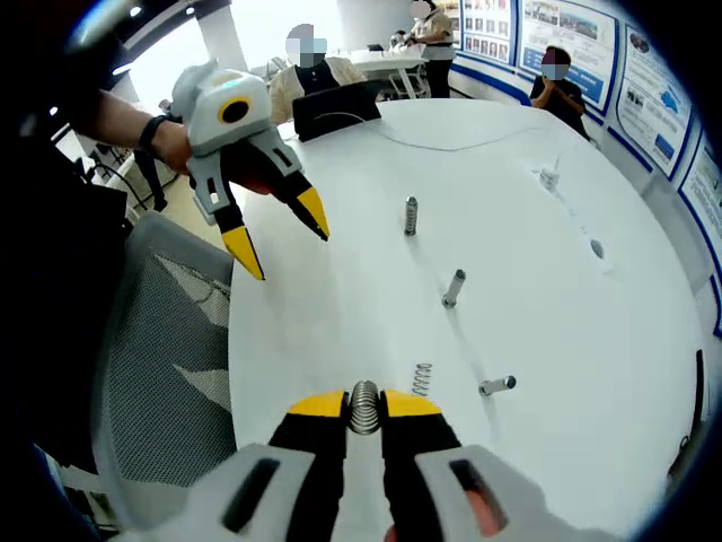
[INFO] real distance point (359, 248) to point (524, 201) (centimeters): 29.6
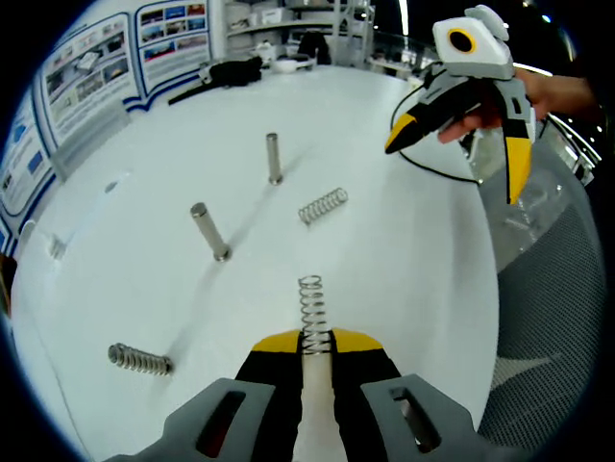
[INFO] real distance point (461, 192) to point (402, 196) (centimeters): 11.7
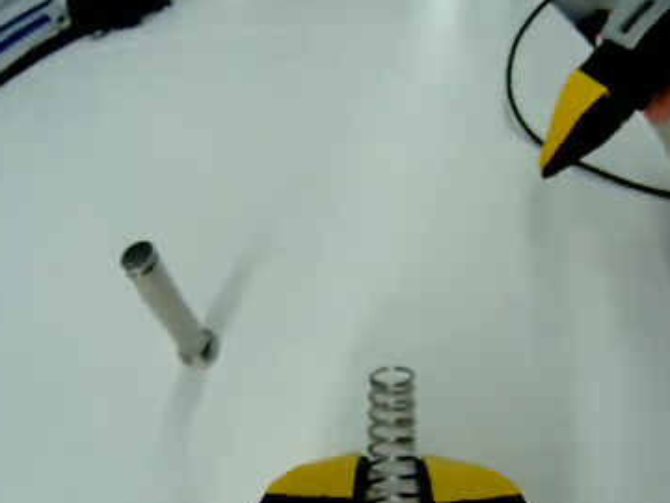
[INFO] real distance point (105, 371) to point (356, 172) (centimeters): 16.2
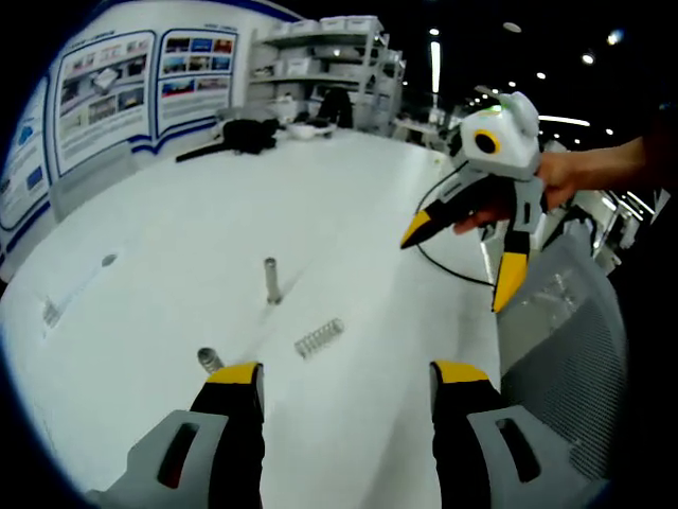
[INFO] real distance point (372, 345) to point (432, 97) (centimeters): 596.0
